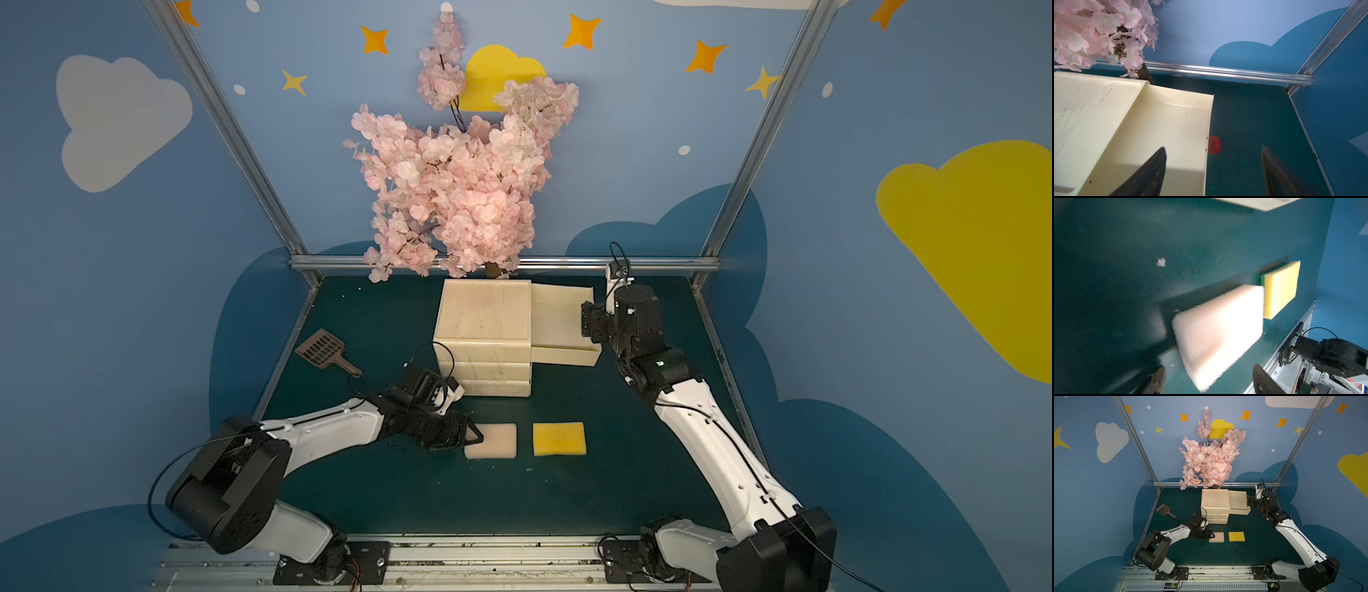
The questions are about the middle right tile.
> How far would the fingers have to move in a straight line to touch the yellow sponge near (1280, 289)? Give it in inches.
6.2 inches.
